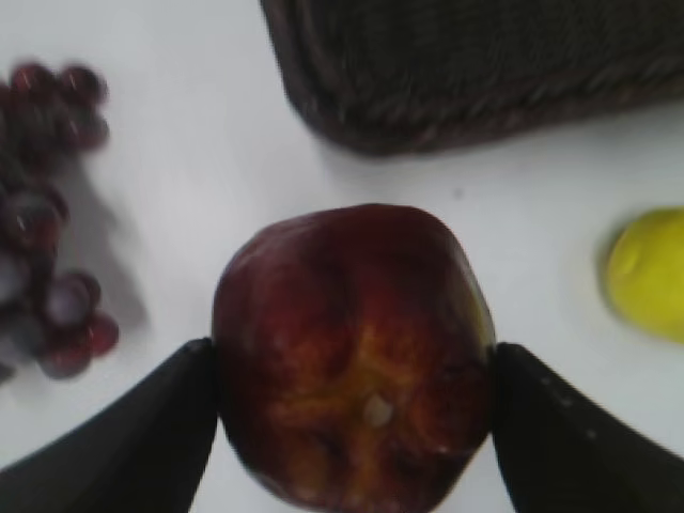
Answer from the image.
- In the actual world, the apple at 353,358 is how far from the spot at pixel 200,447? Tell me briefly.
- Just about 3.8 cm.
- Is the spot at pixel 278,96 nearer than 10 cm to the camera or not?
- no
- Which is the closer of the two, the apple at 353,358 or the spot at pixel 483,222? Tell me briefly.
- The apple at 353,358.
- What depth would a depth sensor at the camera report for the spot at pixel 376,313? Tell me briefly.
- Estimated at 9.9 cm.
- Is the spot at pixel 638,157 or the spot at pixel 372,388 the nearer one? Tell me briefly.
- The spot at pixel 372,388 is closer.
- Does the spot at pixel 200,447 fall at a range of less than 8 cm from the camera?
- no
